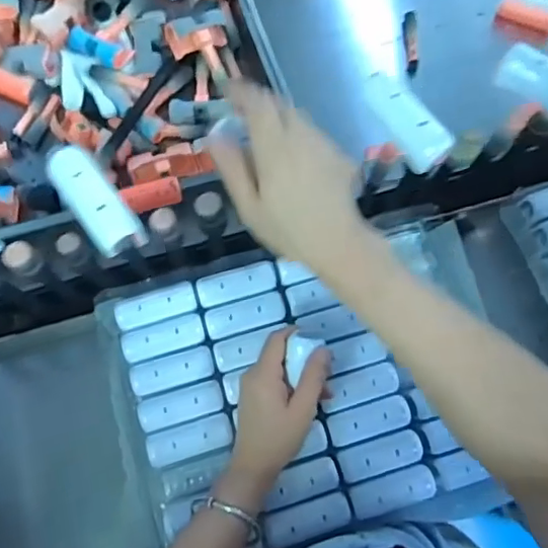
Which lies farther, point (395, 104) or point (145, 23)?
point (145, 23)

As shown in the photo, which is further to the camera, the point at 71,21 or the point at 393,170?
the point at 71,21

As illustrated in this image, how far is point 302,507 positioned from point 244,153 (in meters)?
0.310

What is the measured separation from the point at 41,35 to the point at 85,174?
389 millimetres

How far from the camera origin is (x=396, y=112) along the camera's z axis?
398 millimetres

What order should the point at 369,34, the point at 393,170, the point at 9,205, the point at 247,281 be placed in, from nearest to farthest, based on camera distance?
the point at 393,170 < the point at 247,281 < the point at 9,205 < the point at 369,34

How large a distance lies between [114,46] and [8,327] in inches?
13.52

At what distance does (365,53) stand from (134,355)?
0.983m

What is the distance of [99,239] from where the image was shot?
37.6 centimetres

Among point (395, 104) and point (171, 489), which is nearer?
point (395, 104)

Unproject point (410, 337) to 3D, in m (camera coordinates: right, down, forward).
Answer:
(0.085, 0.040, 0.353)

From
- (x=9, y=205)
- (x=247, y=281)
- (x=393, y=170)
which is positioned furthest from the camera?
(x=9, y=205)

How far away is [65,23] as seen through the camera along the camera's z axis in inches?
26.25

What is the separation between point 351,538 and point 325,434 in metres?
0.089

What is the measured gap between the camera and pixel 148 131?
66.5cm

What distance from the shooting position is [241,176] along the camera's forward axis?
0.363 meters

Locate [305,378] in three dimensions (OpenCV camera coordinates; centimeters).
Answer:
(2.5, 8.5, 46.1)

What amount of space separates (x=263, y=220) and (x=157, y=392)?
0.230m

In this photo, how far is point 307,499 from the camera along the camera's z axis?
492 mm

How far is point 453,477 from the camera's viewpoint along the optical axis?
508 millimetres

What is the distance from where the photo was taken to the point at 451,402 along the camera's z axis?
0.355 metres

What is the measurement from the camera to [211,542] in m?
0.423

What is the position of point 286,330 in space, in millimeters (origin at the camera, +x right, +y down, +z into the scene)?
(10, 48, 482)
